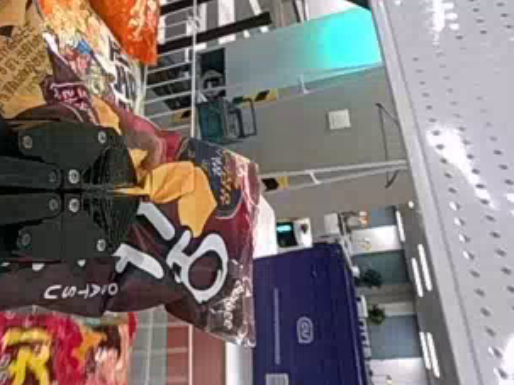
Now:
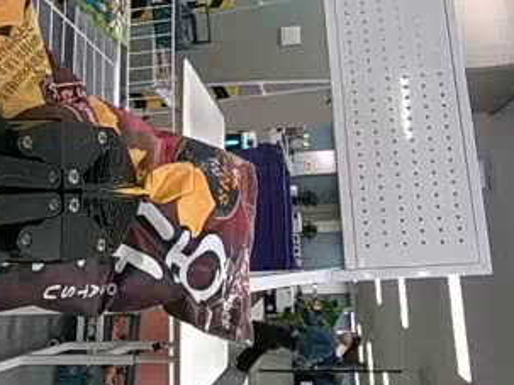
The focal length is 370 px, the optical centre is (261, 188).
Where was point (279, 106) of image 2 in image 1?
[332, 192]
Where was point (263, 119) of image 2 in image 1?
[316, 205]
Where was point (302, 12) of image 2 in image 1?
[350, 95]
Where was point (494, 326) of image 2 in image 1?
out of view
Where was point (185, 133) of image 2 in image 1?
hidden
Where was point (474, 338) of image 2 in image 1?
out of view
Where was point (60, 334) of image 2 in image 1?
out of view
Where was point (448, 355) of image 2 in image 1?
out of view
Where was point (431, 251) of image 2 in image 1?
out of view
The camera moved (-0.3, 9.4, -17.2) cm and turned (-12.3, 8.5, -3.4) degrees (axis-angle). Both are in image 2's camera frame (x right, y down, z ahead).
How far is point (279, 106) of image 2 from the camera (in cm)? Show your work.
Same point in image 1: (332, 192)
Lens distortion: small
Corrected for the turn = (332, 192) rotated by (12.3, -8.5, 3.4) degrees = (279, 115)
Parallax in y = 115 - 106 = 9 px, too small to triangulate
Estimated depth ≈ 257.0 cm
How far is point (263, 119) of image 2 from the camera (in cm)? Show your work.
Same point in image 1: (316, 205)
Lens distortion: small
Corrected for the turn = (316, 205) rotated by (12.3, -8.5, 3.4) degrees = (262, 127)
Parallax in y = 127 - 119 = 8 px, too small to triangulate
Estimated depth ≈ 278.4 cm
